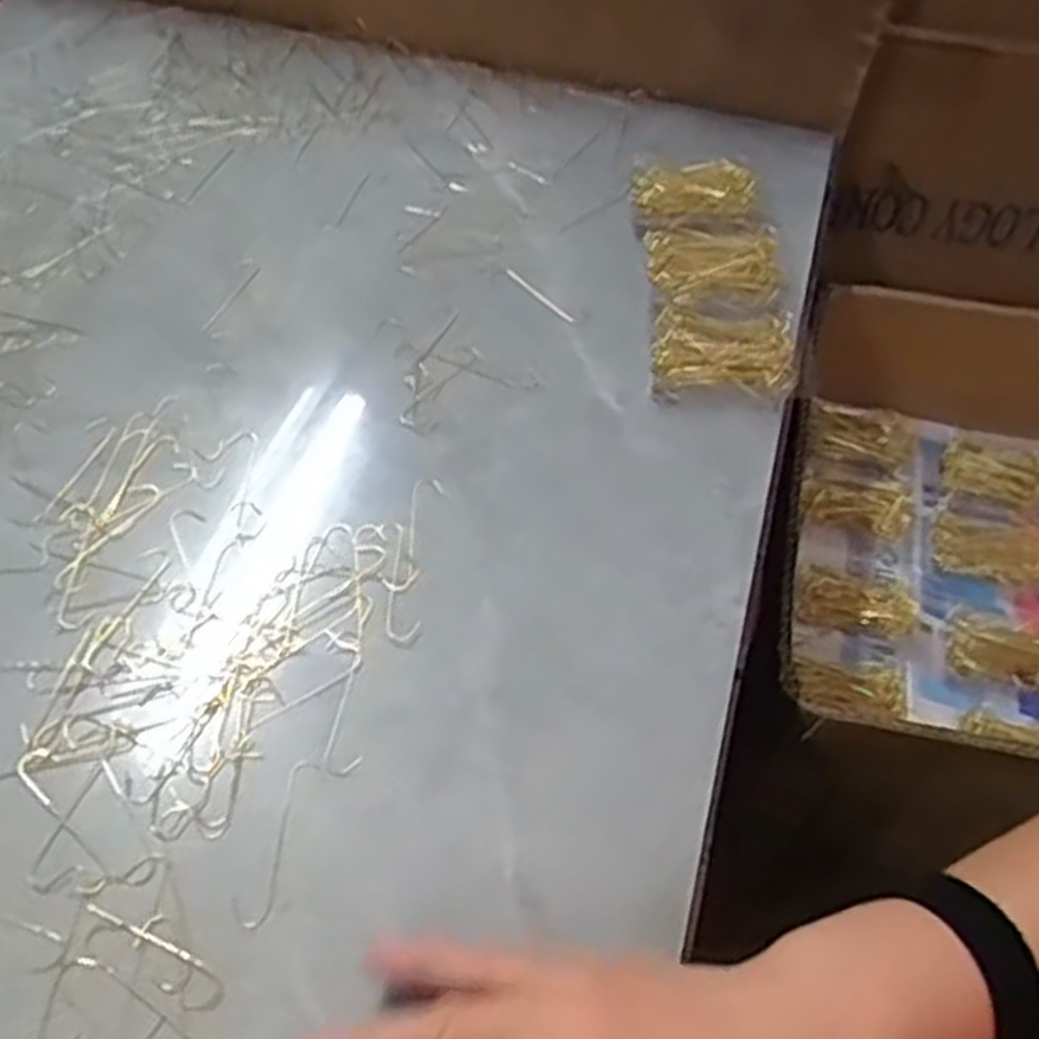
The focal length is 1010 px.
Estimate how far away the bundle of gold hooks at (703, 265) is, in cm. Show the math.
Opposite edges: (647, 267), (778, 264)
Actual size ≈ 7.3 cm
Size in the image = √((778 - 647)² + (267 - 264)²) = 131 px
Depth = focal length × actual size / size in the image = 1010 × 7.3 / 131 = 56.3 cm
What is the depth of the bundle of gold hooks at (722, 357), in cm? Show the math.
Opposite edges: (650, 349), (795, 354)
Actual size ≈ 7.5 cm
Size in the image = √((795 - 650)² + (354 - 349)²) = 145 px
Depth = focal length × actual size / size in the image = 1010 × 7.5 / 145 = 52.2 cm
